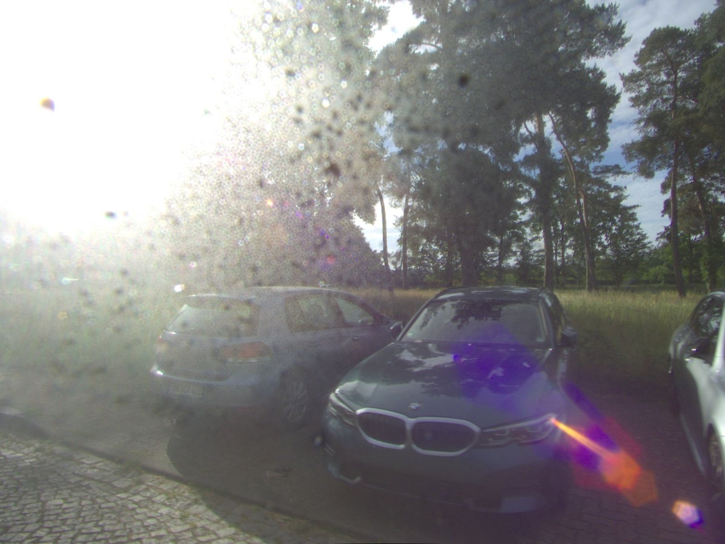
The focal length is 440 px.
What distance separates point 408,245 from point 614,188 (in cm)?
2392

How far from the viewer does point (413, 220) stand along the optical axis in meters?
56.0

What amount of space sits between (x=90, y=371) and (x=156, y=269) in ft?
178

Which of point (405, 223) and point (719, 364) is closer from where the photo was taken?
point (719, 364)

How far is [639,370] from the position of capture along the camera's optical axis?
5.84 m

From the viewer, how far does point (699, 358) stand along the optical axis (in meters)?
3.35

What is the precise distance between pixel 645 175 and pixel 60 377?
1553 inches

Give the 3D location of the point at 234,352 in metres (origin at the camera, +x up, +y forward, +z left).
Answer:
(-0.76, 4.45, 1.25)

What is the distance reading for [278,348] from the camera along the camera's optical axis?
4.55m

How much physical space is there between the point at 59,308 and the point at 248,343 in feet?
22.0

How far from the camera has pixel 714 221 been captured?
145 feet

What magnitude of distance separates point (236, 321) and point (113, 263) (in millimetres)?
54651

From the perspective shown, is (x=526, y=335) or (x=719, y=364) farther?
(x=526, y=335)

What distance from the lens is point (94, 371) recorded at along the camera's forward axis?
6883mm

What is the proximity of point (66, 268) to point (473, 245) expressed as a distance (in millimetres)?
59469

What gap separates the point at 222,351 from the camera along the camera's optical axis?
443 centimetres

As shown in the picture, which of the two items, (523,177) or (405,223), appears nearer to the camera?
(523,177)

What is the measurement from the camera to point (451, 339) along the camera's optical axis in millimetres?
5233

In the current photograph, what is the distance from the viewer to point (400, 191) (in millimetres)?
8733

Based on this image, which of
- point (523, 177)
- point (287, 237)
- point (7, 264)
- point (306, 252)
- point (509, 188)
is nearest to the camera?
point (509, 188)

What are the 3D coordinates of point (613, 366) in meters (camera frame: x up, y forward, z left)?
(-1.20, 5.70, -3.32)

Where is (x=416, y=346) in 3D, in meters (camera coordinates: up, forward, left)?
(-0.69, 4.26, -0.52)

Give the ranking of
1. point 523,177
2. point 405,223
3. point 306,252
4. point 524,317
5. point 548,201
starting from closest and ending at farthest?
1. point 524,317
2. point 523,177
3. point 548,201
4. point 306,252
5. point 405,223
